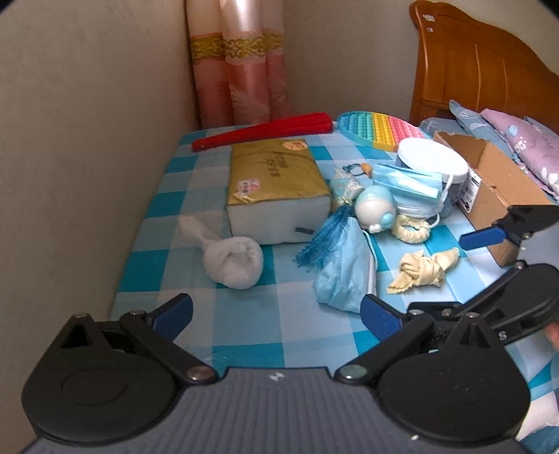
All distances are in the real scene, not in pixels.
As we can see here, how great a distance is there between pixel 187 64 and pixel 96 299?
583 millimetres

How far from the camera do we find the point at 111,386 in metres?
0.04

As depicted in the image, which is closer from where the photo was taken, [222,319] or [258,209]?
[222,319]

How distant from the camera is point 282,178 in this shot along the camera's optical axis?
0.812 ft

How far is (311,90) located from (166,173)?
0.96 metres

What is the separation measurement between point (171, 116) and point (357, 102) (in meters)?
1.02

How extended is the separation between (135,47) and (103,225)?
0.25 m

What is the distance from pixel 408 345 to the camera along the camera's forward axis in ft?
0.23

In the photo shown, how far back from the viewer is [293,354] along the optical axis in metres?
0.18

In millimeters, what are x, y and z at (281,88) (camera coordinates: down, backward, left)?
(-402, -638, -11)

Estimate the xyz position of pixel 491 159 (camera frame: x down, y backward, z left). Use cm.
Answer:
(-13.6, -33.5, -38.6)

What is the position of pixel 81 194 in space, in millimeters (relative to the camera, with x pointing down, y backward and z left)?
(-36, -180, 172)

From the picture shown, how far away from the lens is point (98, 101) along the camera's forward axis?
190 millimetres

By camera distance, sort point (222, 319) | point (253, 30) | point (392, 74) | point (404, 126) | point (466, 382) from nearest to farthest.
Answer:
point (466, 382)
point (222, 319)
point (253, 30)
point (404, 126)
point (392, 74)

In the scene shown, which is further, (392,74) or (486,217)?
(392,74)

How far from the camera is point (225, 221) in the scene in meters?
0.30

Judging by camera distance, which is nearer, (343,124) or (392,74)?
(343,124)

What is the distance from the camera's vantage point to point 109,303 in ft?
0.69

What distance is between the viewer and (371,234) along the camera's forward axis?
0.905 feet

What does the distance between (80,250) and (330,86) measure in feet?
4.00

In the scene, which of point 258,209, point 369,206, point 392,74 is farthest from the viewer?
point 392,74

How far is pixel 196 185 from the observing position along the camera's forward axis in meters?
0.36

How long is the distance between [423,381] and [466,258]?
0.27 m
